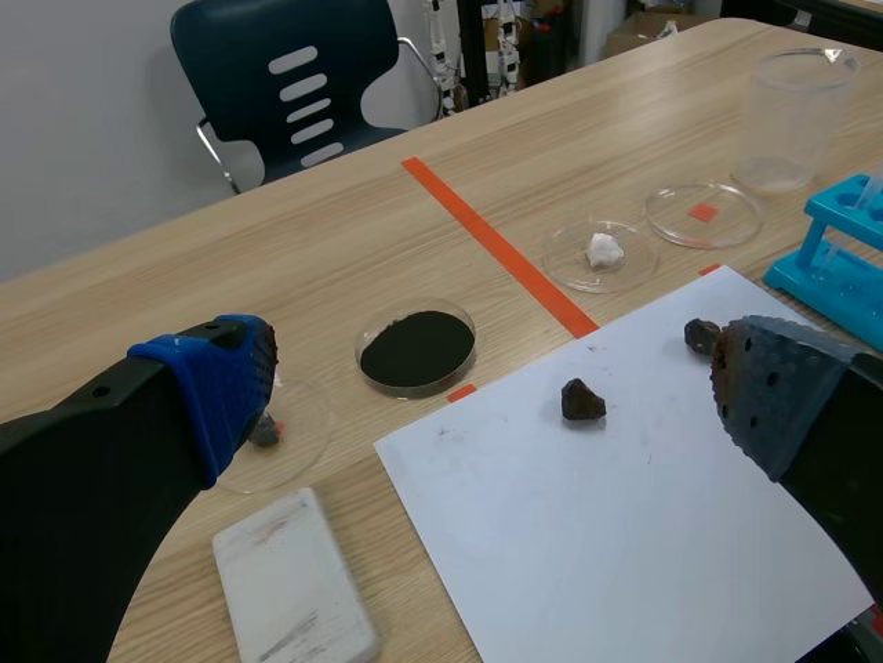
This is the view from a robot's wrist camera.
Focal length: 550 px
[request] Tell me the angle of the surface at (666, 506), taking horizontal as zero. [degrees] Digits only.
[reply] 1
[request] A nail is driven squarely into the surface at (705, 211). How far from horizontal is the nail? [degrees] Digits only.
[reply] 90
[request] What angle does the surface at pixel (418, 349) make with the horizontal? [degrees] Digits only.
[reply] 2
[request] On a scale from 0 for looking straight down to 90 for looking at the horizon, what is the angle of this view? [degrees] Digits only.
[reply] 45
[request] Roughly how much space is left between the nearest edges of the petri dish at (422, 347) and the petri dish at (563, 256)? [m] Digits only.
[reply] 0.080
